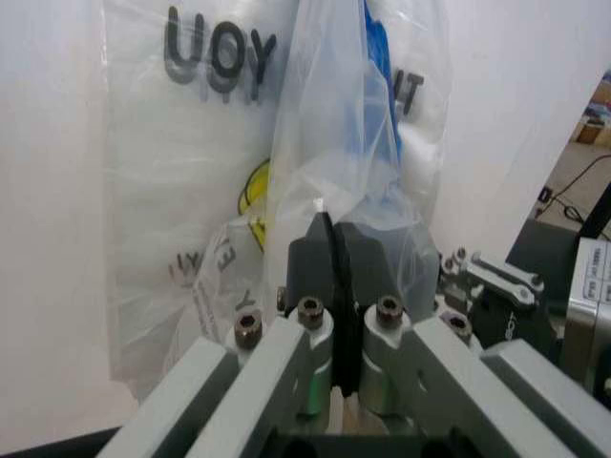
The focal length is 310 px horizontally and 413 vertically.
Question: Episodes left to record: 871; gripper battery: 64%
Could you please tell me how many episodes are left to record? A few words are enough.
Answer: 871 episodes

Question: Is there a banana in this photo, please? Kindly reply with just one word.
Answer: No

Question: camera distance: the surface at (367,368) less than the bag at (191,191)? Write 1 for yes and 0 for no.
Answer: 1

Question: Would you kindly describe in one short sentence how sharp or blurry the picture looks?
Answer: The picture is slightly soft, but the main objects are still easy to make out.

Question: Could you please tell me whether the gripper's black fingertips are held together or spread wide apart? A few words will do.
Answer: Held together

